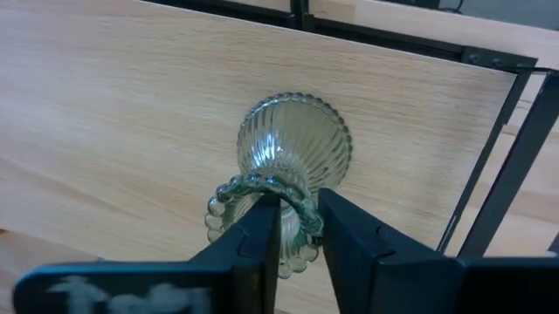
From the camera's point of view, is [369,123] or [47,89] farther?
[47,89]

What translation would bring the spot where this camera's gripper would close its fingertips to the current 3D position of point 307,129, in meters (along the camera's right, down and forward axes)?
(0.005, -0.031, 0.034)

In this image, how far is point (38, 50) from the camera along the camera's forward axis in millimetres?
183

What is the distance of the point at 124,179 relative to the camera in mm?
206

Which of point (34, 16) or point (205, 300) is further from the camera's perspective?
point (34, 16)

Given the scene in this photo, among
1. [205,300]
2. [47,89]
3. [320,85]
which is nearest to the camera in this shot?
[205,300]

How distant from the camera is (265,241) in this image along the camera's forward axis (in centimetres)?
6.5

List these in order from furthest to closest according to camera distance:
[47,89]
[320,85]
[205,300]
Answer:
[47,89] > [320,85] > [205,300]

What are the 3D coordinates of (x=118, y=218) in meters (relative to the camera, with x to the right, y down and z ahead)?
(-0.123, 0.050, 0.216)

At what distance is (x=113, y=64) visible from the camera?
178 mm

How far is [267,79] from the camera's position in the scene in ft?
0.538

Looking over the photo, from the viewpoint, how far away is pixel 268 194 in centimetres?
9.6

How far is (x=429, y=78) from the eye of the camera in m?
0.152

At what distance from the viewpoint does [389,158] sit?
172 mm

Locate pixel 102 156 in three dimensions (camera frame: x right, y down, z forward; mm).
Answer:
(-127, 2, 204)

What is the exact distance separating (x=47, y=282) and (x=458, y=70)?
180 mm

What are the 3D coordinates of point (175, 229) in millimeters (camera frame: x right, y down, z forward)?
(-76, 57, 210)

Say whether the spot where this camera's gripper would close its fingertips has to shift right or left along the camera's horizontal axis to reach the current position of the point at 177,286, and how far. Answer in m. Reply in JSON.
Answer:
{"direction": "left", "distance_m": 0.022}

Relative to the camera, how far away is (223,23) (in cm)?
15.9

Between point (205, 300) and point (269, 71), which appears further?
point (269, 71)

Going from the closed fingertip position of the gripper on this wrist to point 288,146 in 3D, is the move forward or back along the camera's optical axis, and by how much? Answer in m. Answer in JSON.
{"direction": "forward", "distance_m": 0.024}

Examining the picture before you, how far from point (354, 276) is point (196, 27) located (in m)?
0.153

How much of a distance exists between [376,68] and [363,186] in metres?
0.071

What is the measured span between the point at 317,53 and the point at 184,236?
15.9cm

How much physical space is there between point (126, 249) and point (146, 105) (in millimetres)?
121

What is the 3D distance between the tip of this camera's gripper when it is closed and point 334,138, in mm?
53

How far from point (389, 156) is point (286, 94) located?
0.239ft
